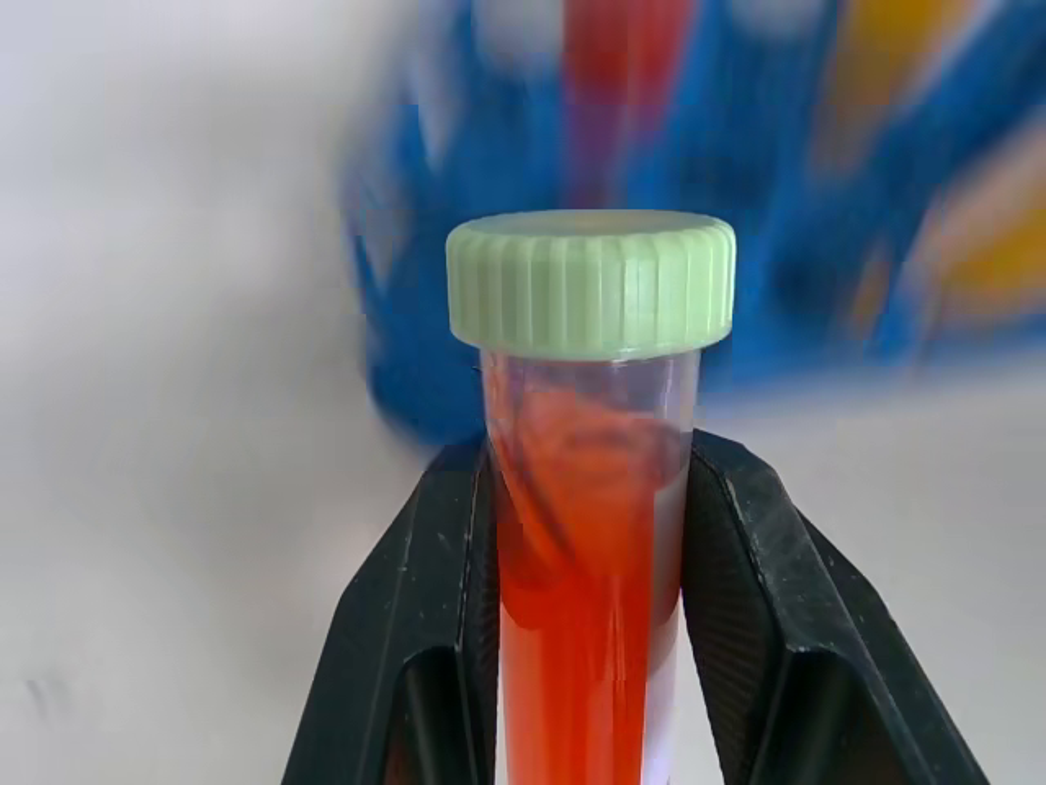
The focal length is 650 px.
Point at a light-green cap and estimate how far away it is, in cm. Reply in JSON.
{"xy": [561, 285], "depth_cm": 6.7}
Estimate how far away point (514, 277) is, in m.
0.07
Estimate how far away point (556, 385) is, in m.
0.07
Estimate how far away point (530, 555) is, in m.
0.08
